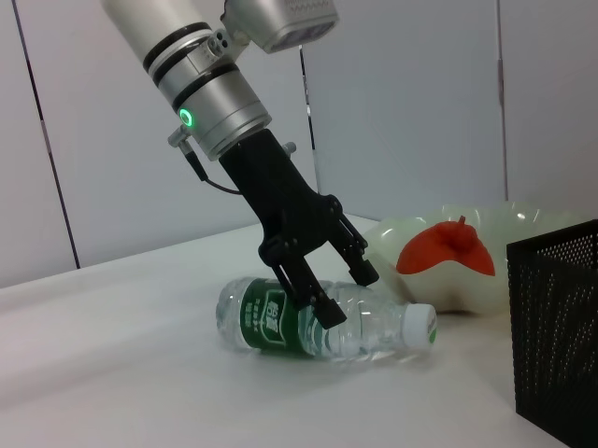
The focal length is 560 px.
Q: distance from camera to the spot at (478, 98), in mm?
A: Close to 626 mm.
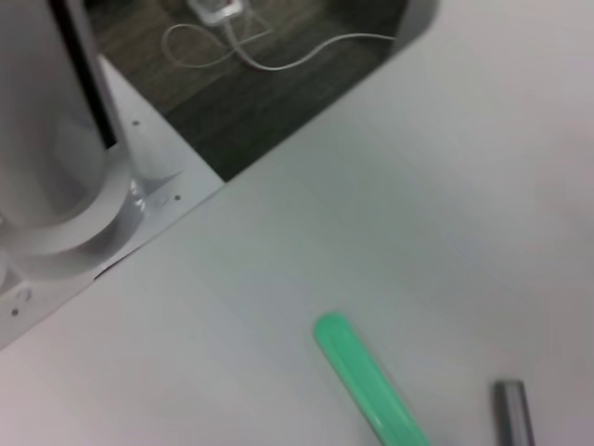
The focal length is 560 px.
Q: distance from camera to the spot at (529, 161), in mm?
A: Close to 298 mm.
